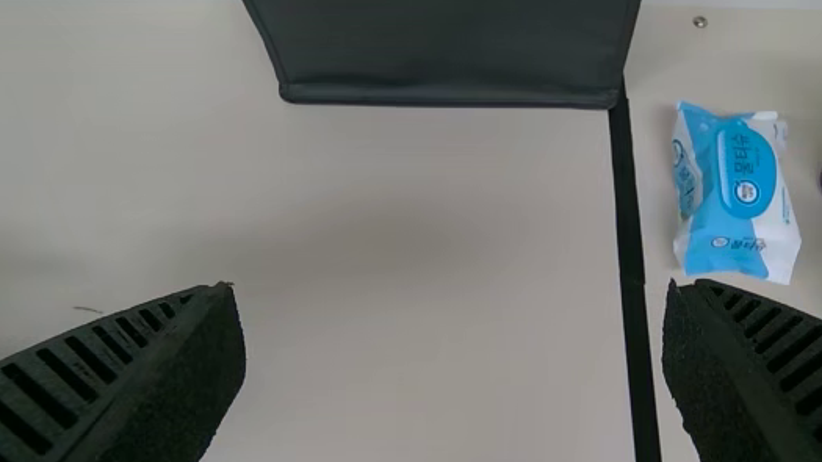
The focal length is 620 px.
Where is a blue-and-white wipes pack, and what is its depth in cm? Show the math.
Pixel: (738, 220)
Opposite edges: (735, 115), (737, 270)
Size in the image = √((737 - 735)² + (270 - 115)²) = 155 px
Real size ≈ 12.1 cm
Distance from the camera = focal length · real size / size in the image = 620 · 12.1 / 155 = 48.4 cm
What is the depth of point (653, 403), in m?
0.43
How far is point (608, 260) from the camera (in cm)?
48.2
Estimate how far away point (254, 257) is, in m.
0.48
